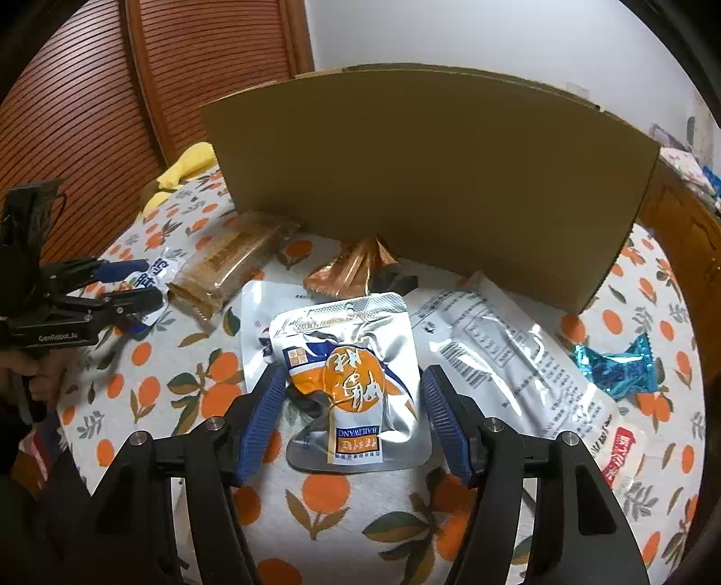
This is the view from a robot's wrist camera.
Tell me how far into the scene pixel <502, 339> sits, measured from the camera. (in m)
0.117m
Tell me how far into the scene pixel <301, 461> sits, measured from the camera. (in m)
0.105m
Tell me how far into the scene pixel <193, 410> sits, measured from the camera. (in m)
0.127m
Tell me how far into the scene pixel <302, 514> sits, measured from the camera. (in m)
0.091m
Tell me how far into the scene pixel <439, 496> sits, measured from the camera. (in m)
0.091m
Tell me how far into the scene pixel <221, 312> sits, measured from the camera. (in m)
0.174m
